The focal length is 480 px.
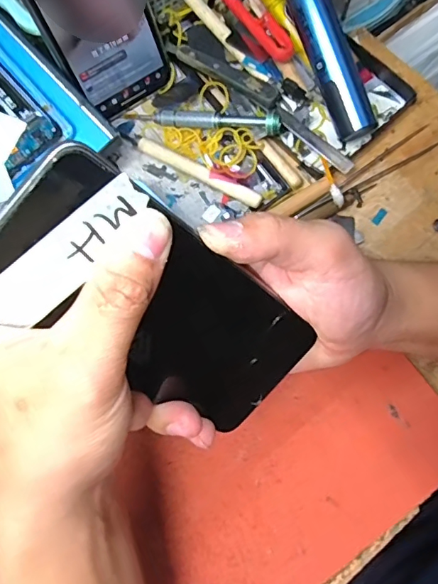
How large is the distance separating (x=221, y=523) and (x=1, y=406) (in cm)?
17.7

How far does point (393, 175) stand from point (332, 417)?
182 mm

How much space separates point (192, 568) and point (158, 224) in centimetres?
22.3

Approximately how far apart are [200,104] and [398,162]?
0.159 metres

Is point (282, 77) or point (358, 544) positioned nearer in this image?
point (358, 544)

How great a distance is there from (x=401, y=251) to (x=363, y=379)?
0.097 metres

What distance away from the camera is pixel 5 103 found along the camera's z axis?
1.029 ft

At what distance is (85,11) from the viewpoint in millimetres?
300

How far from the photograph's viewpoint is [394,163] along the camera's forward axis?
35.7 cm

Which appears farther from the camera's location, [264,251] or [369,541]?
[369,541]

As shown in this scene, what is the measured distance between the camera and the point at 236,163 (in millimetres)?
353

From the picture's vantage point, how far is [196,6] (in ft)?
1.175

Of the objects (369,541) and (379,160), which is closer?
(369,541)

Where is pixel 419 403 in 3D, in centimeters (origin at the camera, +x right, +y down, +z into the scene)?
(12.7, 6.9, 31.3)

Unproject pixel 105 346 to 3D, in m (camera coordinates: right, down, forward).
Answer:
(-0.040, 0.018, 0.168)

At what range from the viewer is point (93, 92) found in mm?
338

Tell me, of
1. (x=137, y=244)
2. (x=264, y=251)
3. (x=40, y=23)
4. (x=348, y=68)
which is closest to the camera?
(x=137, y=244)

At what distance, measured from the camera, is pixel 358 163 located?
0.357m

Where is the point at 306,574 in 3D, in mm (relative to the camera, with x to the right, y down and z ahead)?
(50, 162, 294)

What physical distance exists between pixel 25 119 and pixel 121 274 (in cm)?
20.7

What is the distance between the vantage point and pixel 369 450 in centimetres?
31.0

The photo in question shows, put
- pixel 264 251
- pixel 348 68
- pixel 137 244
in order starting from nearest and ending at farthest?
pixel 137 244 < pixel 264 251 < pixel 348 68

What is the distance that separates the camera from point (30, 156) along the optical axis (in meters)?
0.315
